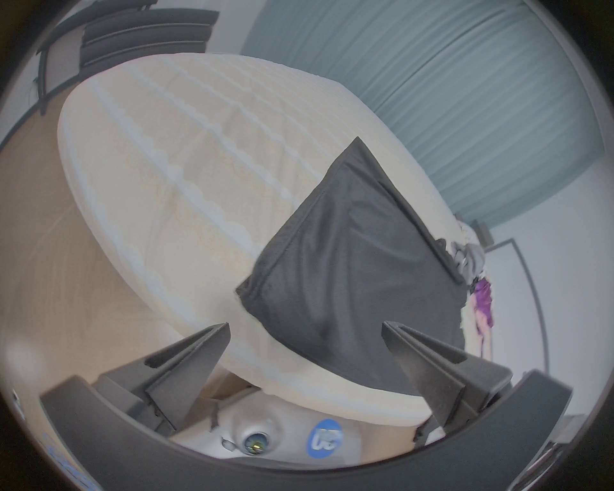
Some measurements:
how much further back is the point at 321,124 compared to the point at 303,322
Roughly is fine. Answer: about 19 cm
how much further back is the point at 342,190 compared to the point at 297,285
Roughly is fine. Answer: about 10 cm
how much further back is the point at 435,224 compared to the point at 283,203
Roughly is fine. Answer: about 35 cm
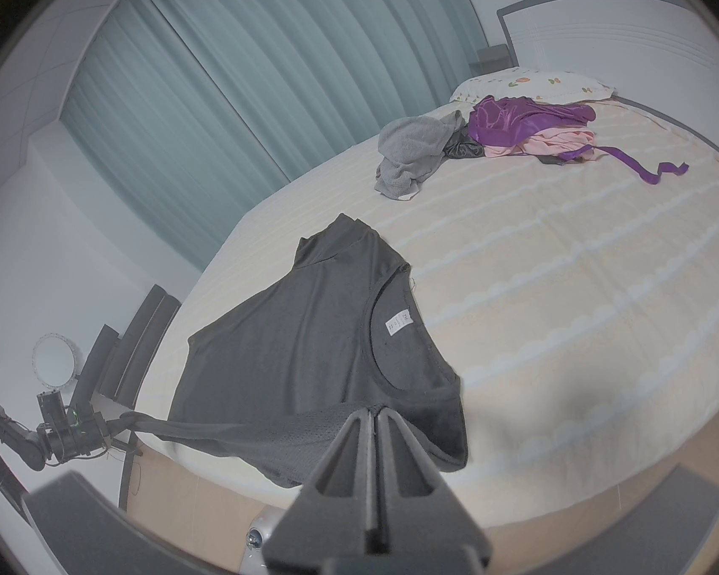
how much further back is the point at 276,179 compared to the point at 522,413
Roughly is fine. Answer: about 143 cm
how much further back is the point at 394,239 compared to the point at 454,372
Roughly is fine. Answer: about 18 cm
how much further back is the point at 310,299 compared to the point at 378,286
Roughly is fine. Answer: about 6 cm
